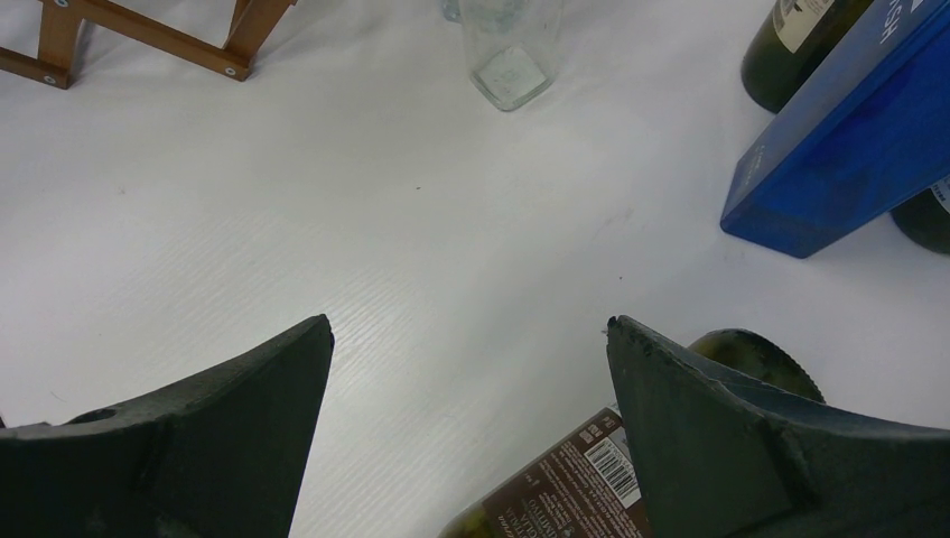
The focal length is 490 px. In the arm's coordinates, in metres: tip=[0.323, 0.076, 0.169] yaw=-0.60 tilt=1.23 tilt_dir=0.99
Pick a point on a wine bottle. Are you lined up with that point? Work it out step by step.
Wine bottle: pixel (921, 215)
Where the gripper would land, going straight down: (482, 385)
Offset right in the picture ≈ 0.271 m
Offset up in the picture ≈ 0.097 m
Picture right, in the arm's axes = (cos(yaw), sin(yaw)) = (cos(-0.60), sin(-0.60)) = (0.825, -0.565)
Picture up, in the arm's axes = (-sin(yaw), cos(yaw)) = (0.565, 0.825)
Move = offset right × picture right + offset up × picture up = 0.271 × (0.825, -0.565) + 0.097 × (0.565, 0.825) = (0.278, -0.073) m
New position = tip + move = (0.323, 0.076) + (0.278, -0.073) = (0.601, 0.003) m
Distance to move = √(0.278² + (-0.073)²) = 0.287 m
Lined up (within 0.02 m)? 0.287 ≥ 0.02, so no
